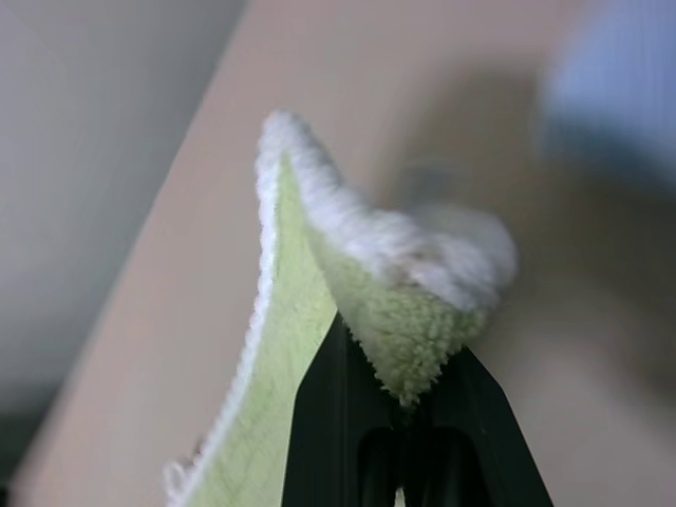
Operator: Where along the depth axis is the spot at (451, 289), counting from the camera?
A: 0.096 meters B: 0.043 meters C: 0.064 meters
Robot: C
Operator: The spot at (406, 258) is how far from the camera?
A: 0.065 meters B: 0.030 meters C: 0.301 meters D: 0.140 meters
Robot: A
Operator: For this image, determine the depth of the spot at (486, 419).
A: 0.017 meters B: 0.032 meters C: 0.061 meters
Robot: C
Operator: What's the spatial distance between the spot at (322, 356) and the spot at (390, 387)?
A: 0.011 meters B: 0.086 meters C: 0.022 meters D: 0.044 meters
Robot: A
